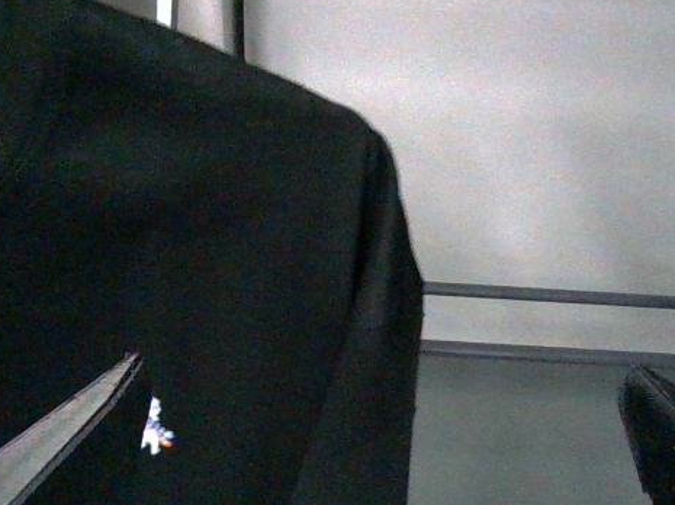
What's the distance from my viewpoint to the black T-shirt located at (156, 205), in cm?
23.6 cm from the camera.

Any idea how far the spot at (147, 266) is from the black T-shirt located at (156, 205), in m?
approx 0.027 m

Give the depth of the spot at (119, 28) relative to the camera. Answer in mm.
Around 222 mm.

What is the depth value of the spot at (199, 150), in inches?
Roughly 9.3 in.

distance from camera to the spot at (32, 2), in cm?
Its depth is about 21.2 cm.

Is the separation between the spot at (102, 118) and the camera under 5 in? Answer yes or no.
no

